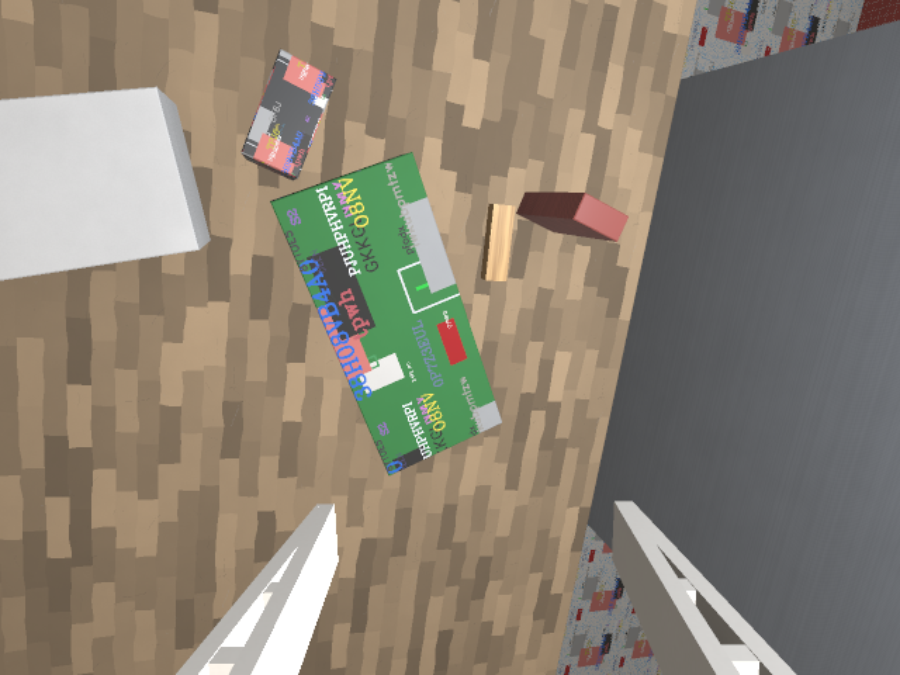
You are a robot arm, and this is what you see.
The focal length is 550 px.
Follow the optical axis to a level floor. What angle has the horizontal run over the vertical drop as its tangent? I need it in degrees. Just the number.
23

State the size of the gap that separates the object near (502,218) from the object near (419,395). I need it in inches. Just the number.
1.3

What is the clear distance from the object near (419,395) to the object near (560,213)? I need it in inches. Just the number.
3.2

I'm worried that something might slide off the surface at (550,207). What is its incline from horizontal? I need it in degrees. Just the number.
90

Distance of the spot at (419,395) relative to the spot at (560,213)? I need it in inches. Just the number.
7.1

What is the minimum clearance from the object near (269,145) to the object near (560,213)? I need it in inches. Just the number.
7.1

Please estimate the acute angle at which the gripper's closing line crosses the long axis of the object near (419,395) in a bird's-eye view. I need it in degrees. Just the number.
72

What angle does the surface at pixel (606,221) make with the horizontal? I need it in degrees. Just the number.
0

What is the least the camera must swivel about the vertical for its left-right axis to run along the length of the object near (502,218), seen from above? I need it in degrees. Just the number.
84

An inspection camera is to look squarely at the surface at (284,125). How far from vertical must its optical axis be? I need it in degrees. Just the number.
0

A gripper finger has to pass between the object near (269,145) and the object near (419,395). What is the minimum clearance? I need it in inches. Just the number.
0.3

